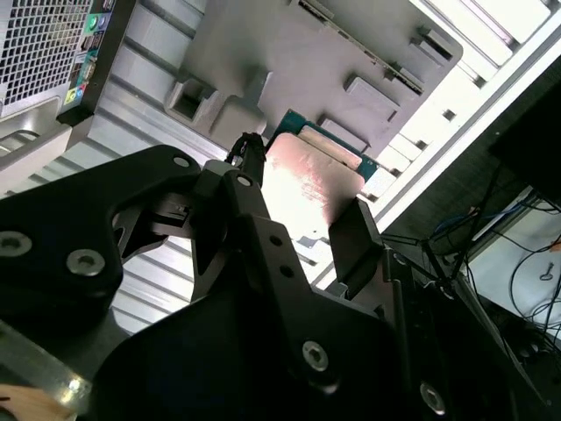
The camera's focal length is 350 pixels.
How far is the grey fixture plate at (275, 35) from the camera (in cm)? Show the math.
Real size ≈ 23.2 cm
Opposite edges: (194, 40), (434, 87)
Apparent size = √((434 - 194)² + (87 - 40)²) = 245 px
Depth = focal length × real size / apparent size = 350 × 23.2 / 245 = 33.1 cm
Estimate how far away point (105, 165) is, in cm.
9.2
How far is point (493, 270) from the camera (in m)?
1.365
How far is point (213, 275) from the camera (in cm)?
9.8
